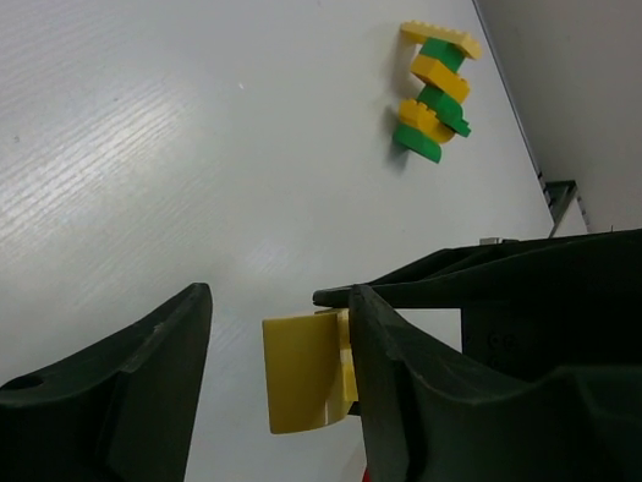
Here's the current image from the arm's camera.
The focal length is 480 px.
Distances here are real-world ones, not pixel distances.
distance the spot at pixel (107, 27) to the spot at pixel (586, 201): 31.9 inches
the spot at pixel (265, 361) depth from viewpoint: 5.1 inches
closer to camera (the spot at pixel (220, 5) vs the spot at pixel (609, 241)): the spot at pixel (609, 241)
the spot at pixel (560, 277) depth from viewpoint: 6.1 inches
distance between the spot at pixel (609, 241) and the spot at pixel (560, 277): 0.7 inches
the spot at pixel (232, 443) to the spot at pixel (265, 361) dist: 10.7 inches
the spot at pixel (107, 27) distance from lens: 12.0 inches
